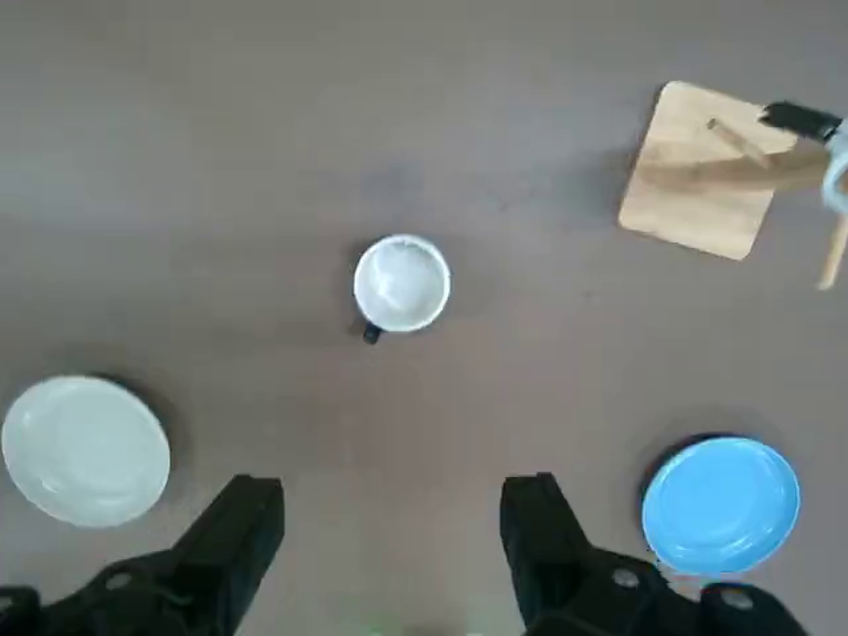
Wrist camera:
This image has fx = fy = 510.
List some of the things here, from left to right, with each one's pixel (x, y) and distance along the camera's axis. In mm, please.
white plate: [84, 451]; 632 mm
white mug: [402, 282]; 564 mm
wooden mug tree: [705, 176]; 532 mm
blue plate: [721, 505]; 655 mm

